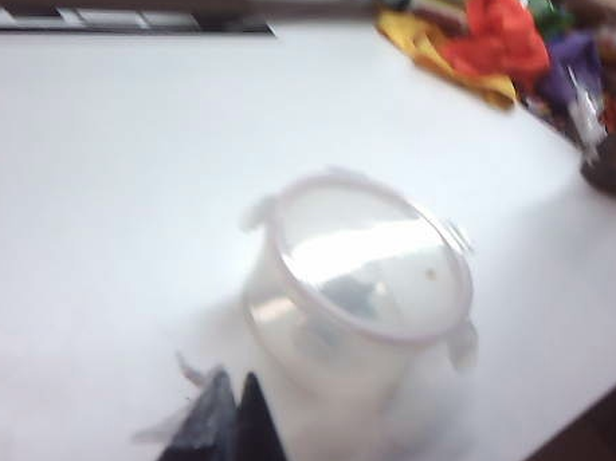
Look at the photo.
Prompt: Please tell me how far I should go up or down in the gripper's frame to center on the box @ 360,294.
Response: down: 20.8 centimeters

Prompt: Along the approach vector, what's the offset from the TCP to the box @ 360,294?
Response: around 25.5 centimeters

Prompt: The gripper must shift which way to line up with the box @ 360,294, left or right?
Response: right

